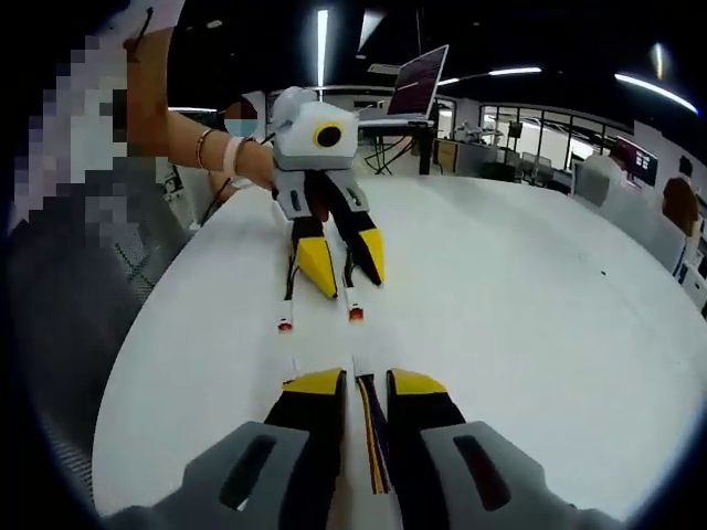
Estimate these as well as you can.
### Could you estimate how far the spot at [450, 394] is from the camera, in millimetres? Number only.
114

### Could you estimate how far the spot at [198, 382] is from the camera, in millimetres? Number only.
112

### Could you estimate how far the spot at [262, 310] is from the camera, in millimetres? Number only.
172

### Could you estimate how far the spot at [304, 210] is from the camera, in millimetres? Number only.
193

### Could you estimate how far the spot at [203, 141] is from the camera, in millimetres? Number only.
240

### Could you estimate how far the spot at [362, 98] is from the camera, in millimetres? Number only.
4765

